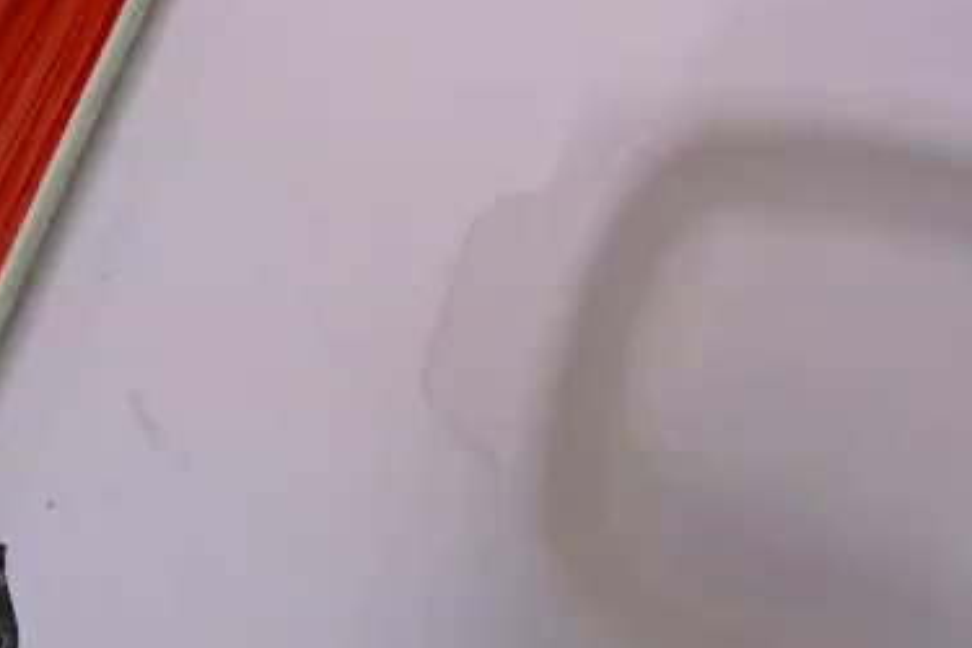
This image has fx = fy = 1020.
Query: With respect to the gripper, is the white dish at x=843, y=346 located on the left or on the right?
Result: right
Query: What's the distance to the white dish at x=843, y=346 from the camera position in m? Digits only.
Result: 0.261
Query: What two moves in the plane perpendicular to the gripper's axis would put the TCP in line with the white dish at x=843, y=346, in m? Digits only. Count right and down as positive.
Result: [0.087, 0.072]
